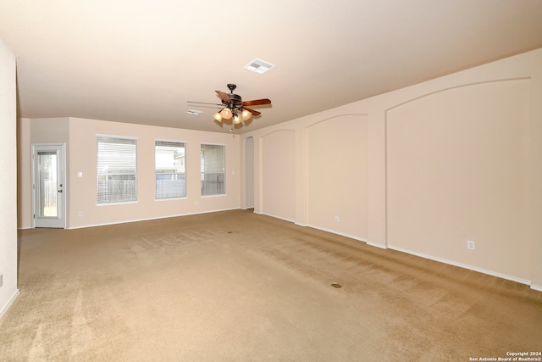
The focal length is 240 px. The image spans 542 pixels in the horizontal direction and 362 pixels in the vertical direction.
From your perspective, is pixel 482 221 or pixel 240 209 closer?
pixel 482 221

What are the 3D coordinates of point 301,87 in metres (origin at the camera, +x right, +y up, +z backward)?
(0.50, 1.52, -3.83)

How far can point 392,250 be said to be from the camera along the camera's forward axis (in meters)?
4.15

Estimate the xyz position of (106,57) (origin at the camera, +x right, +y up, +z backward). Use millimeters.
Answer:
(-1959, 1471, -2797)

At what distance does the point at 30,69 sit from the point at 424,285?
18.9 ft

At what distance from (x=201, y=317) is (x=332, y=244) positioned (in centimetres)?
291

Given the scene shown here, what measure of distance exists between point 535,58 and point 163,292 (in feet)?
16.9

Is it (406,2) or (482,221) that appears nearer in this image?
(406,2)

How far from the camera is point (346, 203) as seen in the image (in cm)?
503

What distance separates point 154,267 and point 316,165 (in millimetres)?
3968

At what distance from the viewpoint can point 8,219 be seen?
8.07 feet

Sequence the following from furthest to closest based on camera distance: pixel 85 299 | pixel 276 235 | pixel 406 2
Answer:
pixel 276 235, pixel 85 299, pixel 406 2

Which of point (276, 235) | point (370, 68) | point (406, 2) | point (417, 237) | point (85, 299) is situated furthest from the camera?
point (276, 235)

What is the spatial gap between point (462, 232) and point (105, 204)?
7660 mm

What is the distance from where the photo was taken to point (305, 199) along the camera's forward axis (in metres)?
5.99

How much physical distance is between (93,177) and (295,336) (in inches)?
252

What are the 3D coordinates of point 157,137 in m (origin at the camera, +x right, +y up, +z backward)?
(-3.33, 1.26, -6.87)

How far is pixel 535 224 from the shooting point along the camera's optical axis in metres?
2.76

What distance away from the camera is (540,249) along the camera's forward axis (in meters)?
2.72

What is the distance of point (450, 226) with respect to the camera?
352 centimetres

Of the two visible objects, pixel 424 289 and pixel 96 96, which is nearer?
pixel 424 289

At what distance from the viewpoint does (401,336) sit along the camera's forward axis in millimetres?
2006

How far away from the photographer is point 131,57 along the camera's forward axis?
280 centimetres
